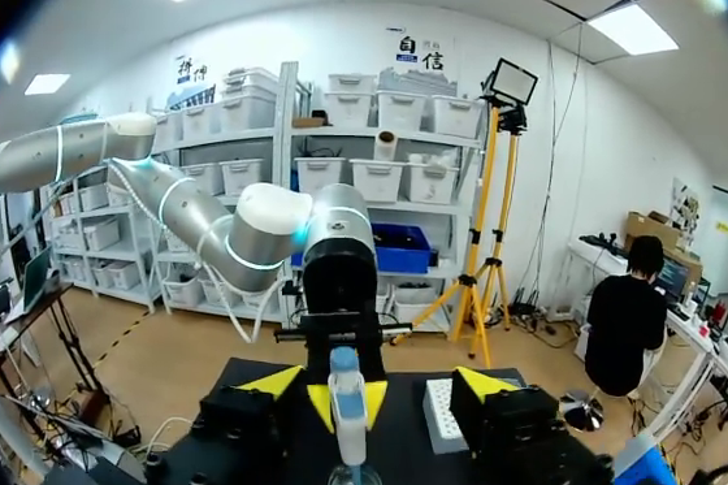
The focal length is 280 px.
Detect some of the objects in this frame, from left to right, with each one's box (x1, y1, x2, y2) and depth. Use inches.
1. white plastic storage bin: [164, 268, 203, 307], 66.9 in
2. white plastic storage bin: [181, 105, 217, 140], 51.2 in
3. white plastic storage bin: [182, 163, 224, 196], 58.0 in
4. white plastic storage bin: [214, 86, 276, 134], 51.4 in
5. white plastic storage bin: [220, 159, 263, 195], 57.3 in
6. white plastic storage bin: [295, 157, 346, 194], 58.5 in
7. white plastic storage bin: [324, 92, 372, 127], 55.0 in
8. white plastic storage bin: [329, 74, 376, 95], 53.1 in
9. white plastic storage bin: [350, 159, 404, 202], 55.6 in
10. white plastic storage bin: [377, 91, 428, 133], 54.0 in
11. white plastic storage bin: [406, 164, 459, 204], 58.4 in
12. white plastic storage bin: [433, 95, 484, 139], 52.5 in

